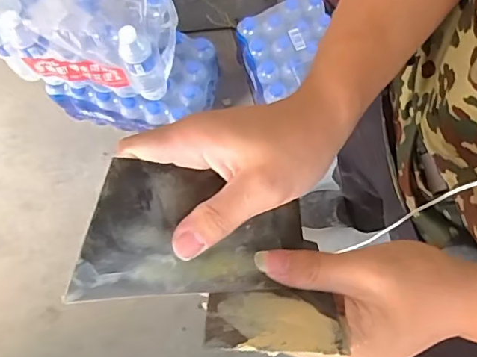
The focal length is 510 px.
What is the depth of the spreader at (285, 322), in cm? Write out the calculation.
Edge pixels: (204, 323), (345, 322)
True span ≈ 7.7 cm
Span in pixels = √((345 − 204)² + (323 − 322)²) = 141 px
Distance from the camera = focal length × true span ÷ span in pixels = 510 × 7.7 ÷ 141 = 27.9 cm
